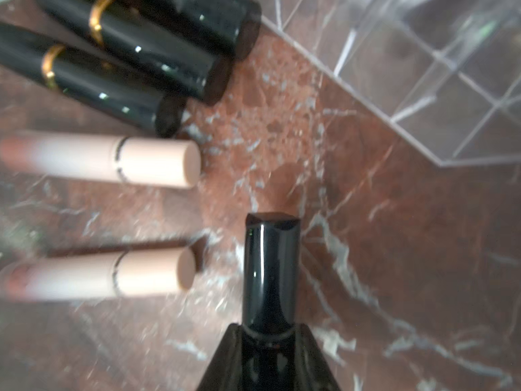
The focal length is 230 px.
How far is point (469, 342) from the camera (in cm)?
10.1
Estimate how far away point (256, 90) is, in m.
0.10
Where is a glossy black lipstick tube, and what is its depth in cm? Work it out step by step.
Location: (110, 88)
Endpoints: (75, 98), (94, 55)
Size in the image = sqrt((94 - 75)**2 + (98 - 55)**2) = 47 px
True size ~ 1.8 cm
Depth = focal length * true size / size in the image = 230 * 1.8 / 47 = 8.8 cm
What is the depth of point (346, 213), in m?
0.10
